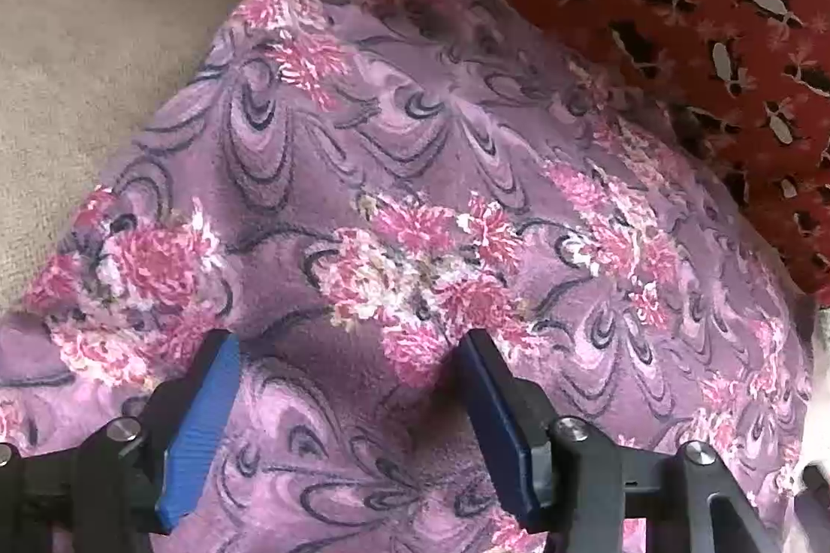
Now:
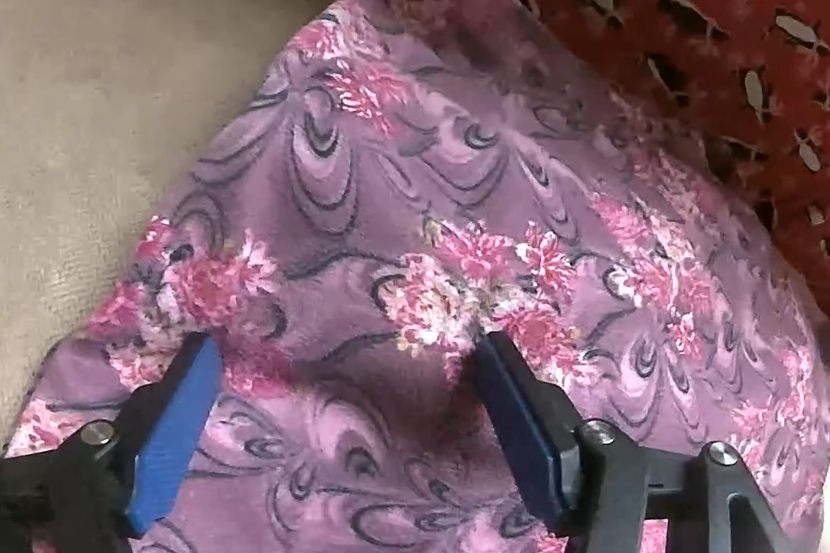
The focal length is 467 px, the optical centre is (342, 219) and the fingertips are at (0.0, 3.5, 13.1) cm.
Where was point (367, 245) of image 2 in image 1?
[299, 220]
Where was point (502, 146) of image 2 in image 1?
[446, 115]
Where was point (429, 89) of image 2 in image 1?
[372, 59]
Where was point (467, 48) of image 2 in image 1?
[417, 17]
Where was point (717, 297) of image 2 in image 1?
[683, 266]
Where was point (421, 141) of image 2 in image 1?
[359, 113]
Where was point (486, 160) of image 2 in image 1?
[427, 130]
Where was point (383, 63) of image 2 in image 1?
[325, 35]
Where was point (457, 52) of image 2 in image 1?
[407, 21]
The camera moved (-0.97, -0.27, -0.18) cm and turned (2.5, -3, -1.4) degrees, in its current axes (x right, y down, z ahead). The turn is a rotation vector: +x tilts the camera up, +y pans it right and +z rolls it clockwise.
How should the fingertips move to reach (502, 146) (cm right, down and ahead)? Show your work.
Match in image 1: (446, 115)
Lens distortion: too large to triangulate
Depth by eye ≈ 14.5 cm
Right of the camera ≈ 5.3 cm
Down from the camera ≈ -2.4 cm
Offset = (right, down, depth) − fingertips = (5.3, -2.4, 14.5) − (0.0, 3.5, 13.1) = (5.3, -5.9, 1.4) cm
Between the fingers? no
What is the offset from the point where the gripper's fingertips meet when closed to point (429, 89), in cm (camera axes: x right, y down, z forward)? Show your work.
Match in image 1: (372, 59)
Lens distortion: small
Corrected for the turn = (372, 59) rotated by (-2.5, 3, 1.4) degrees = (400, 82)
Disparity in x = 400 − 429 = -29 px
Pixels from centre = 400 − 342 = 58 px
Depth = (focal length × move right − pixels from centre × move ahead) ÷ disparity = (467 × (-0.97) − 58 × (-0.18)) ÷ (-29) = (-452.99 − (-10.44)) ÷ (-29) = -442.55 ÷ (-29) = 15.3 cm
Right of the camera ≈ 3.0 cm
Down from the camera ≈ -4.4 cm
Offset = (right, down, depth) − fingertips = (3.0, -4.4, 15.3) − (0.0, 3.5, 13.1) = (3.0, -7.9, 2.2) cm
Between the fingers? no
